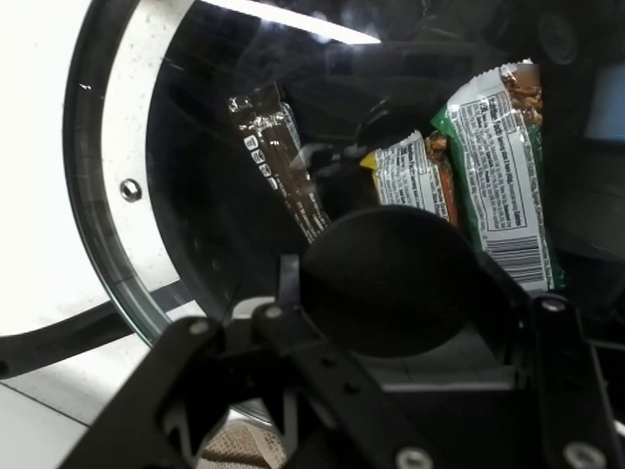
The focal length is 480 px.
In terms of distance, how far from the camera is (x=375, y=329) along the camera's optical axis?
0.523ft

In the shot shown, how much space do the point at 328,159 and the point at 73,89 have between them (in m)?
0.140

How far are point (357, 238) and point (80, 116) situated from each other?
14.1 centimetres

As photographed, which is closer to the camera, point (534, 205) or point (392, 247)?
point (392, 247)

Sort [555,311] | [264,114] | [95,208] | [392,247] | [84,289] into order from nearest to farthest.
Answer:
[555,311]
[392,247]
[95,208]
[264,114]
[84,289]

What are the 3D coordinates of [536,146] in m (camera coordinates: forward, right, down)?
(0.235, 0.109, -0.043)

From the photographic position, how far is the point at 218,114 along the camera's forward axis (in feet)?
0.908

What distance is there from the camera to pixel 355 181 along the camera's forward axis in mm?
285

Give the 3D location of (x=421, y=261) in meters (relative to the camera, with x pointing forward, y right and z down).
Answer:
(0.153, 0.035, 0.009)

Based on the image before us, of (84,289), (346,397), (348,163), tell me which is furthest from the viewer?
(84,289)

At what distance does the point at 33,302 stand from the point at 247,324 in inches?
15.09

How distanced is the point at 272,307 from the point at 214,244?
18.9cm

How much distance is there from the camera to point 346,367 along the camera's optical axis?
0.301 feet

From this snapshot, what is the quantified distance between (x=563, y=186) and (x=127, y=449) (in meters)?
0.254

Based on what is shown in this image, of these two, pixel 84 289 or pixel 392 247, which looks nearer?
pixel 392 247

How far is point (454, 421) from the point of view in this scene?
87 millimetres

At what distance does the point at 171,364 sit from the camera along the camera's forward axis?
3.92 inches

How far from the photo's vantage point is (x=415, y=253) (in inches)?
6.01

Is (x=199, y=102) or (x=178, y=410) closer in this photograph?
(x=178, y=410)

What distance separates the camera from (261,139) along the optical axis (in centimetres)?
26.2

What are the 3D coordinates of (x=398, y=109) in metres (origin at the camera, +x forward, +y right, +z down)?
(0.264, 0.047, -0.069)

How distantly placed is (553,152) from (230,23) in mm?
185

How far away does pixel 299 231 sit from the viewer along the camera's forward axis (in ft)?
0.964
